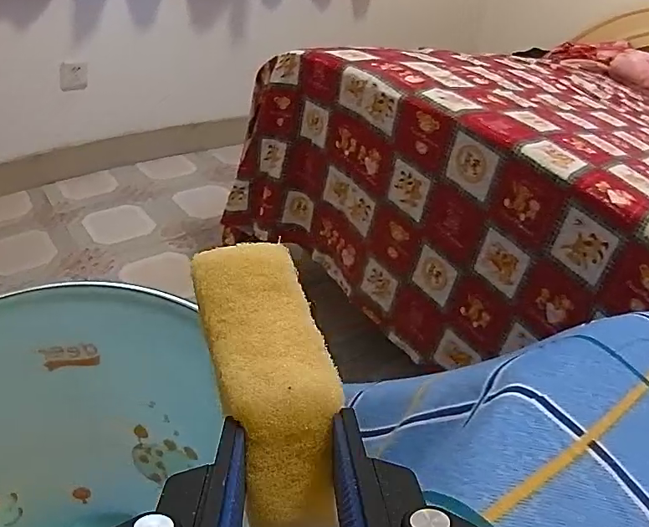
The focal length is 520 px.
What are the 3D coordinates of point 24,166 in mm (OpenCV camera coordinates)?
(-962, -333, 1456)

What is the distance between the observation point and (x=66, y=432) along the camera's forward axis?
0.307 metres

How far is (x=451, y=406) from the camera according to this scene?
29.8cm

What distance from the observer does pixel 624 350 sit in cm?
27.9

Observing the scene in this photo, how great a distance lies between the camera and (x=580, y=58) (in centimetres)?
184.3

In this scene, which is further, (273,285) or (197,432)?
(197,432)

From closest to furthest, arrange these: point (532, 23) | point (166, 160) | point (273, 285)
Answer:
1. point (273, 285)
2. point (166, 160)
3. point (532, 23)

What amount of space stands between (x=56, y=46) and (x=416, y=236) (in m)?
1.252

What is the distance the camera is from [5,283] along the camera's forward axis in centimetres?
111.2

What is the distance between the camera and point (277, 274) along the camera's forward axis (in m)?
0.140

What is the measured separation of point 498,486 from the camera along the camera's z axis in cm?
18.9

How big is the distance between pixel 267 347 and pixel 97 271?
122.6 cm

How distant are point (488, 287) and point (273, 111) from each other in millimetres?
559

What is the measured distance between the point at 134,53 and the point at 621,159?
1.459m

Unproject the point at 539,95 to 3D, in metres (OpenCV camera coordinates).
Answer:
(0.462, -0.360, 0.996)

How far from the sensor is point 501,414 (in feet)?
0.758

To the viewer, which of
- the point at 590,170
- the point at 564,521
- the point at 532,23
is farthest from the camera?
the point at 532,23

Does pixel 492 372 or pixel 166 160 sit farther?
pixel 166 160

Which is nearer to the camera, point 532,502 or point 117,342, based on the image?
point 532,502

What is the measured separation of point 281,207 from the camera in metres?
1.081

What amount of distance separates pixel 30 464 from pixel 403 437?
0.837ft

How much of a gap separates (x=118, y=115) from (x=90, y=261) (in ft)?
2.063

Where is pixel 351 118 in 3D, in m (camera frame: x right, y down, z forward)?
(0.049, -0.252, 0.874)
